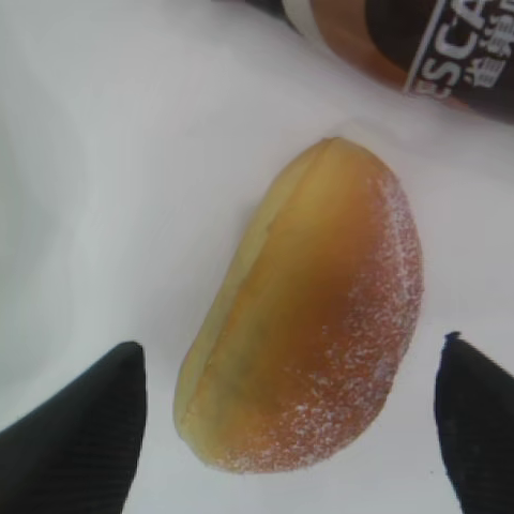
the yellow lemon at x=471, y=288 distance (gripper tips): not found
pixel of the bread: x=306, y=322
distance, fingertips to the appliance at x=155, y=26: no appliance in view
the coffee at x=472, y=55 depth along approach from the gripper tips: 37 mm
